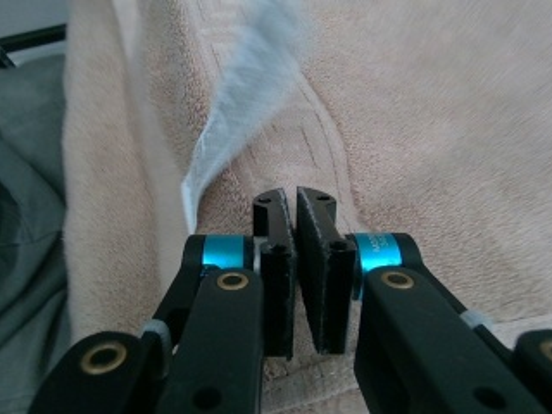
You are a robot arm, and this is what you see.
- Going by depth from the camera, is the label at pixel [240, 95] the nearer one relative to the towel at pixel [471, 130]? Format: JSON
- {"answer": true}
